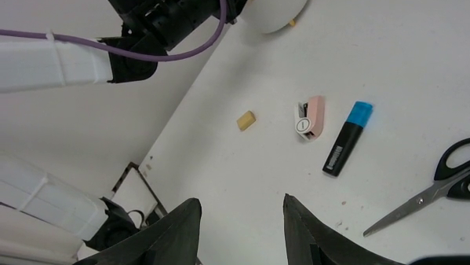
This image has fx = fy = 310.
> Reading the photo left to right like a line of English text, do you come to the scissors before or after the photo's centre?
After.
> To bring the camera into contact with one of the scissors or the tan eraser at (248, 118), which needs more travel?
The tan eraser.
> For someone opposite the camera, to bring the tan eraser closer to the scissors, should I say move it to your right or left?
Left.
